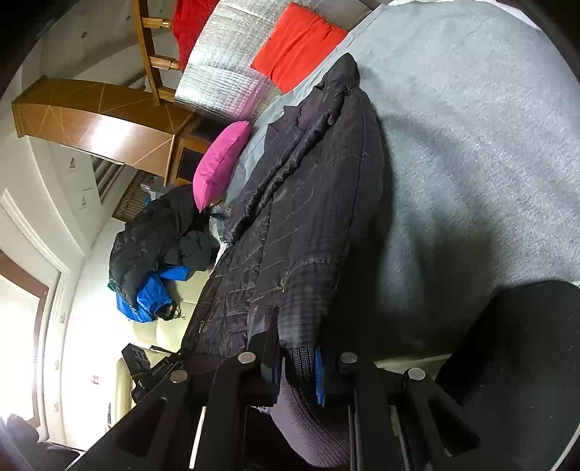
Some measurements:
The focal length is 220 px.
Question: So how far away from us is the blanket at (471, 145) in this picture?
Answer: Approx. 11.2 cm

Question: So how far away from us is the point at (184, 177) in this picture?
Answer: Approx. 125.5 cm

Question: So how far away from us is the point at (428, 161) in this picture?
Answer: Approx. 14.9 cm

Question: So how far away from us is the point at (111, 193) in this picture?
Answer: Approx. 326.9 cm

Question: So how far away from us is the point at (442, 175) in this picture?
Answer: Approx. 13.4 cm

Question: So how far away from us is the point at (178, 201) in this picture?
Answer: Approx. 95.1 cm

